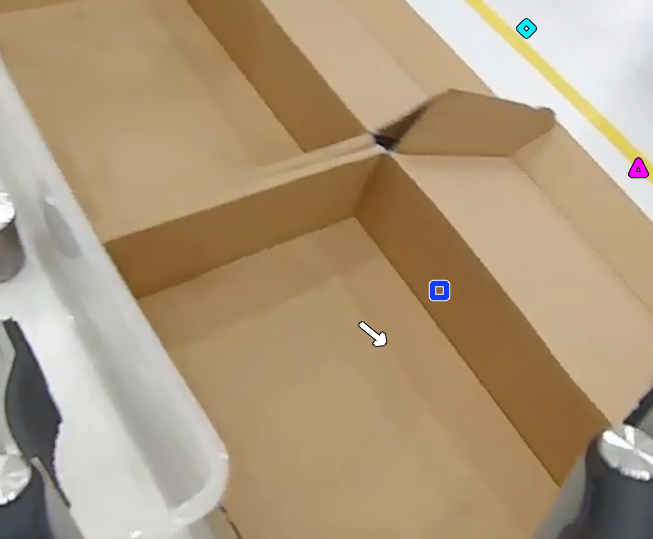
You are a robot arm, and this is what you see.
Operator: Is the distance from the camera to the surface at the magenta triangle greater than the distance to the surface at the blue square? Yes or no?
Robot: Yes.
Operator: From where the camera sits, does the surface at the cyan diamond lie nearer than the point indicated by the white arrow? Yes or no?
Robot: No.
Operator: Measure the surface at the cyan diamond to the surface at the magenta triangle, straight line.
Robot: Approx. 26.8 in.
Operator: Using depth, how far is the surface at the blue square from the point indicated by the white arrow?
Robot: Approx. 2.2 in.
